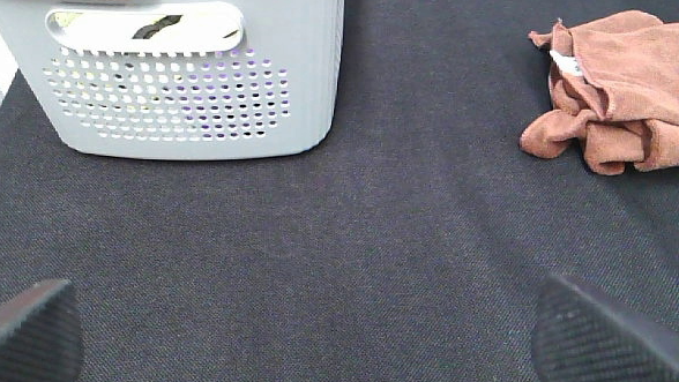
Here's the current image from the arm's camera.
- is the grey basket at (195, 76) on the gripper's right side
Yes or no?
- No
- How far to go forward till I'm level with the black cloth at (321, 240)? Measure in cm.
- ~25.6 cm
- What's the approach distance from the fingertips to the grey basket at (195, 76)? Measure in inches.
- ~10.7 in
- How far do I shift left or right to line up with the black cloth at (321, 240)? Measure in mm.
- Right: 14 mm
